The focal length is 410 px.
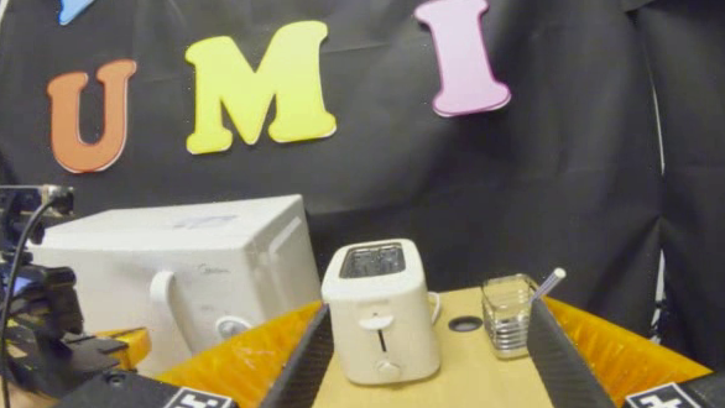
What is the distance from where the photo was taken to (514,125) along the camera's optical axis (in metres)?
0.779

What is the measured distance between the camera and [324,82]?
2.684ft

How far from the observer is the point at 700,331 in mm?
601

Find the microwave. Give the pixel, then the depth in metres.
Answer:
(175, 261), 0.408 metres

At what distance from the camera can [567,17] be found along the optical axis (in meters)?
0.716

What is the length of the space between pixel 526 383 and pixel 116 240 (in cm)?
55.7

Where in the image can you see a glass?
(509,312)

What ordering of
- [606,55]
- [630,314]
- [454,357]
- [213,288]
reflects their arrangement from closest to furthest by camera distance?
[213,288], [454,357], [606,55], [630,314]

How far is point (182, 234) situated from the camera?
460mm

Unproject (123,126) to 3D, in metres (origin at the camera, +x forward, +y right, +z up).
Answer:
(0.833, -0.600, 0.188)

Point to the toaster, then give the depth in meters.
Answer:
[379,310], 0.444 meters

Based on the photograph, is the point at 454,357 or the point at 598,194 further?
the point at 598,194

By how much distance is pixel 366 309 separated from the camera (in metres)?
0.445

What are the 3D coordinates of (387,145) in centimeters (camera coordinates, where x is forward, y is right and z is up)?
(82.1, 5.2, 13.9)

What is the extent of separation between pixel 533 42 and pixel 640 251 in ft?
2.039

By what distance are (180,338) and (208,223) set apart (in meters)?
0.184

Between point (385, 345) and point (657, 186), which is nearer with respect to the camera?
point (385, 345)

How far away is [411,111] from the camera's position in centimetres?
80.4

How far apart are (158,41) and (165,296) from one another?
2.525ft

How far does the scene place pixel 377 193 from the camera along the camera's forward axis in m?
0.840
